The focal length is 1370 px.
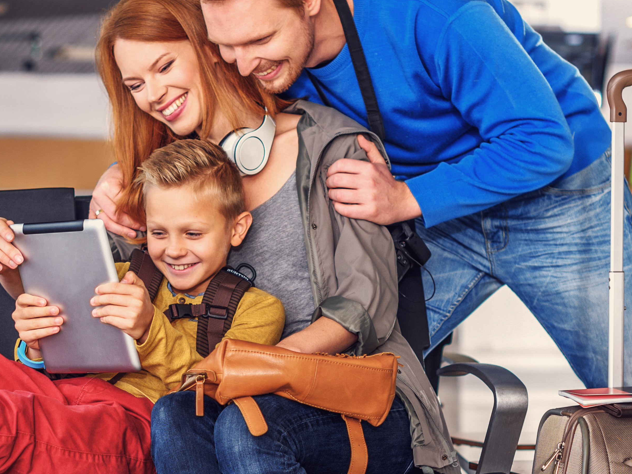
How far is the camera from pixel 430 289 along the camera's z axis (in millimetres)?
2444

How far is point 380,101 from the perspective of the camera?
2252mm

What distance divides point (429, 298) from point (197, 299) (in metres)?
0.51

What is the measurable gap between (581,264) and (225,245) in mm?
658

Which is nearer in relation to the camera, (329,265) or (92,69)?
(329,265)

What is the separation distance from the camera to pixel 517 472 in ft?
10.6

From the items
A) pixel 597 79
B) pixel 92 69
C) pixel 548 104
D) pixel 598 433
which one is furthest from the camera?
pixel 92 69

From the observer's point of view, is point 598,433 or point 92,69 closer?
point 598,433

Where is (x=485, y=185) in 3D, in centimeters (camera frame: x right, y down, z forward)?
(26, -8, 217)

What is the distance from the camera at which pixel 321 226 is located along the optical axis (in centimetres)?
207

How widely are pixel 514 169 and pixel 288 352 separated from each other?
54cm

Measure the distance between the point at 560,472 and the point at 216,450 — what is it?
468 millimetres

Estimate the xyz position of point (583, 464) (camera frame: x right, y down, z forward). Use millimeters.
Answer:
(358, 305, 1845)

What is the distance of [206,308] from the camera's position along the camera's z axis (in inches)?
80.0

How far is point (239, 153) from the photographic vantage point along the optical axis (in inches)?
83.0

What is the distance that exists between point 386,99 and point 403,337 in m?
0.39

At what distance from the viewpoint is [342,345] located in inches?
77.9

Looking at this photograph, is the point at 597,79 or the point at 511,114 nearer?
the point at 511,114

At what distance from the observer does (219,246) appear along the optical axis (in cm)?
204

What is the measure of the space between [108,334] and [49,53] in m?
14.8

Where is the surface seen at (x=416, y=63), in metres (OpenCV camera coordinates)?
(0.16, -0.27, 2.23)

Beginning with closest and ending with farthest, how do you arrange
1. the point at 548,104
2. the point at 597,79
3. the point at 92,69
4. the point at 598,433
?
the point at 598,433
the point at 548,104
the point at 597,79
the point at 92,69

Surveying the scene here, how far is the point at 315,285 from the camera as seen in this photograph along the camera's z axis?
6.75 ft
